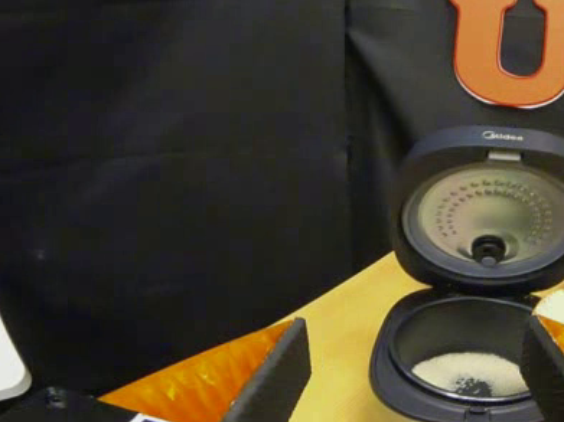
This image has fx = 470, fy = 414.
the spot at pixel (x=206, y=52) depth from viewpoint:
87 cm
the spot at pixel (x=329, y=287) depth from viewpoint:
123 cm
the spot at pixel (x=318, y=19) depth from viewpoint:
96 cm
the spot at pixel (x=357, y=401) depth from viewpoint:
52 cm
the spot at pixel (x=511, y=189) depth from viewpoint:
40 cm
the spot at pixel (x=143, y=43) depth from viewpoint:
80 cm
